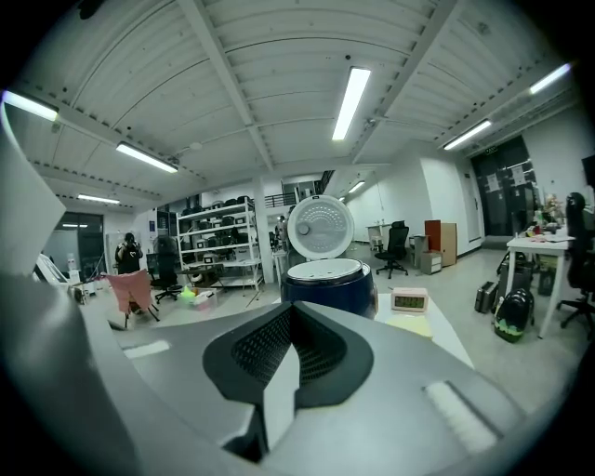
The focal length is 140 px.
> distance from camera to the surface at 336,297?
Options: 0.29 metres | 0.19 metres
0.29 metres
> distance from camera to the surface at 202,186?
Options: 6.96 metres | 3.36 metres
3.36 metres
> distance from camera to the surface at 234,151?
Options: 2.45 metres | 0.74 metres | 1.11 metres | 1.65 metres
2.45 metres
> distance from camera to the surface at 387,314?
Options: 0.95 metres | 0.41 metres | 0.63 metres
0.41 metres
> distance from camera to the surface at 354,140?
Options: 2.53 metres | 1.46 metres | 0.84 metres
2.53 metres
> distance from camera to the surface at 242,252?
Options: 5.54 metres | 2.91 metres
2.91 metres
